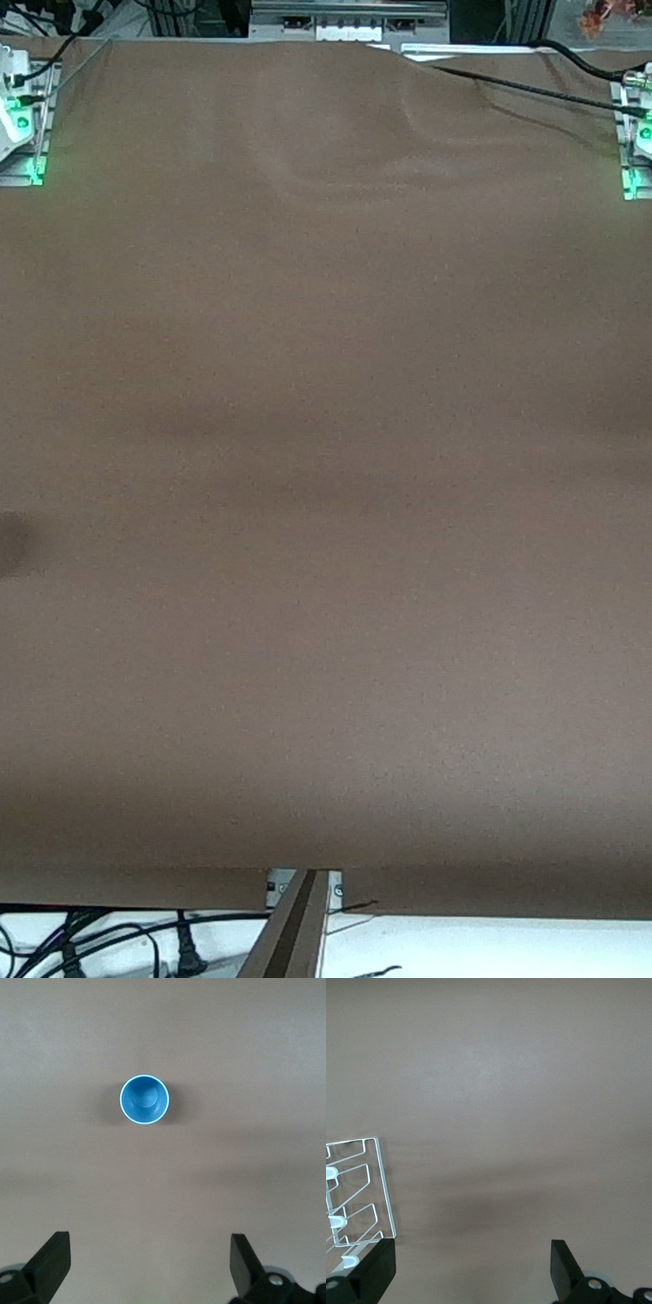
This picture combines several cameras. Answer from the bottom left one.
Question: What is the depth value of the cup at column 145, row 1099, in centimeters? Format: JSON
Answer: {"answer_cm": 54.0}

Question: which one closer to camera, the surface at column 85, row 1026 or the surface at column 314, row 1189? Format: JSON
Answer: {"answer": "surface at column 85, row 1026"}

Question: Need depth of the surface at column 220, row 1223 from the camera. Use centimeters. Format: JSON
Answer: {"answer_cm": 60.8}

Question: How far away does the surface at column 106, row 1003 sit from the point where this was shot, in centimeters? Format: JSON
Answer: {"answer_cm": 49.9}

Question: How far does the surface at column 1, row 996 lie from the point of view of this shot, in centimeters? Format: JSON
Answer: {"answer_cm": 49.2}

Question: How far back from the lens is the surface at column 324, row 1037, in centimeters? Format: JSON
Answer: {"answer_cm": 52.0}

